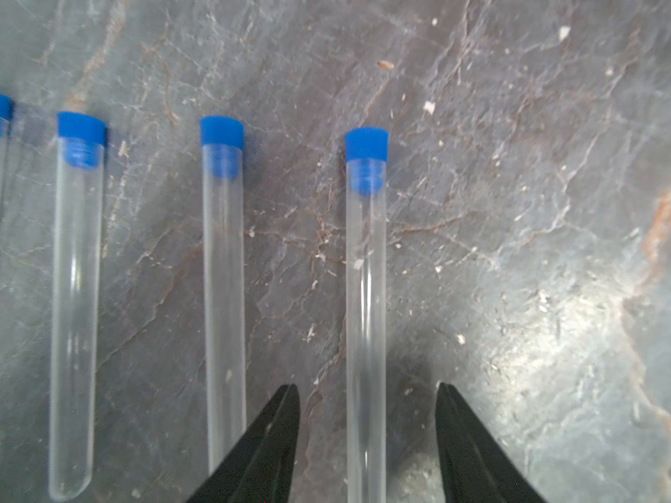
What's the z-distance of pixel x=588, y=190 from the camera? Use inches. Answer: 3.5 inches.
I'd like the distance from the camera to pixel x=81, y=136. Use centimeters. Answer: 13.5 centimeters.
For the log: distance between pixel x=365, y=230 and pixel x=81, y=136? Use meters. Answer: 0.132 meters.
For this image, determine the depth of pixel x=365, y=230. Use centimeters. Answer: 11.0 centimeters.
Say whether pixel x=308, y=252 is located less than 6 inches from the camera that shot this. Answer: Yep.
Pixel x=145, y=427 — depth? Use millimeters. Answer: 138 millimeters.
